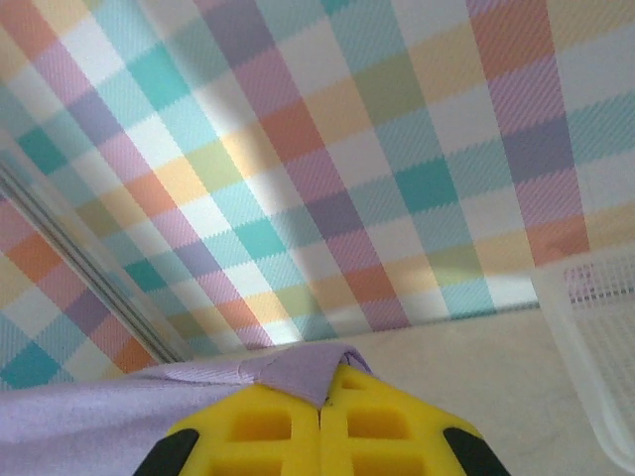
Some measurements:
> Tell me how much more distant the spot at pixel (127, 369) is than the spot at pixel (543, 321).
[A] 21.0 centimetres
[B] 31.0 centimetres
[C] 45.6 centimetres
[B] 31.0 centimetres
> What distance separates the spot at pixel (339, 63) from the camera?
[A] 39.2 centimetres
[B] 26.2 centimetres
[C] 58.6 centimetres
[C] 58.6 centimetres
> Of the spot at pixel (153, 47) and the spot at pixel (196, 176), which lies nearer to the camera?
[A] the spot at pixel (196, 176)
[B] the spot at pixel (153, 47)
[B] the spot at pixel (153, 47)
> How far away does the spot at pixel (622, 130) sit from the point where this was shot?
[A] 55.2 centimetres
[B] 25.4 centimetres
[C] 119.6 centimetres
[A] 55.2 centimetres
